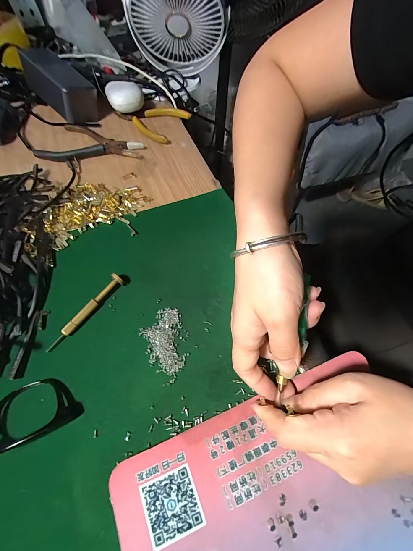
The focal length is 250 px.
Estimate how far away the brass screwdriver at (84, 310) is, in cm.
24.7
